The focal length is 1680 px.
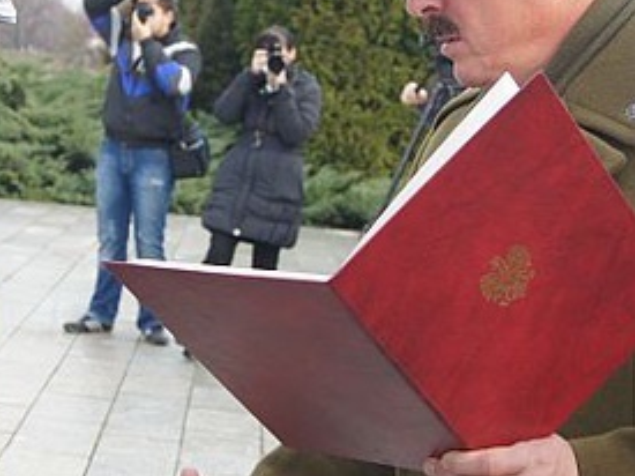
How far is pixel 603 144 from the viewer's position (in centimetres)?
209

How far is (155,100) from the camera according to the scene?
31.4 feet

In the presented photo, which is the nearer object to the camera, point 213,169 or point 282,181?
point 282,181

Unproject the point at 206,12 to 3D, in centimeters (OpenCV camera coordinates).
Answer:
(-127, -257, 1910)

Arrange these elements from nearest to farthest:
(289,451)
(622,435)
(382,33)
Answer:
(622,435) < (289,451) < (382,33)

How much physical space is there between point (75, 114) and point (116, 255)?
9400 mm

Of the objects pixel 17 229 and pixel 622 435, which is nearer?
pixel 622 435

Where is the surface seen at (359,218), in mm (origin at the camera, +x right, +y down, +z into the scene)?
(418, -201, 17151)

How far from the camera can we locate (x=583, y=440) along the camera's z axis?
1960mm

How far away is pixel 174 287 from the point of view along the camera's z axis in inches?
71.5

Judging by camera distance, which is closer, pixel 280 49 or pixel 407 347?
pixel 407 347

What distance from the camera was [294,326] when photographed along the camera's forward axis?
1.71 meters

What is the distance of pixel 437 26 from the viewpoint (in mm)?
2304

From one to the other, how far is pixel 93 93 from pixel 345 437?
18.3 metres

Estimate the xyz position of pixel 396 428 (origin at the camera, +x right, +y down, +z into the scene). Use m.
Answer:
(0.08, 0.21, 1.84)

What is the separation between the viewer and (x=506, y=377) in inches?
68.5

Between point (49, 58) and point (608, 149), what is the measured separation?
2165cm

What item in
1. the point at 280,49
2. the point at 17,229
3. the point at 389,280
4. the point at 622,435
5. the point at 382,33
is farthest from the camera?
the point at 382,33

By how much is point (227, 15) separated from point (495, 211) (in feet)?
58.1

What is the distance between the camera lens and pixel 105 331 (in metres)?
10.0

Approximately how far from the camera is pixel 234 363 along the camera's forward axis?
1.97 m

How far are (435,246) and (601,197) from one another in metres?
0.18

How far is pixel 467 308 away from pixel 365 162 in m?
16.3
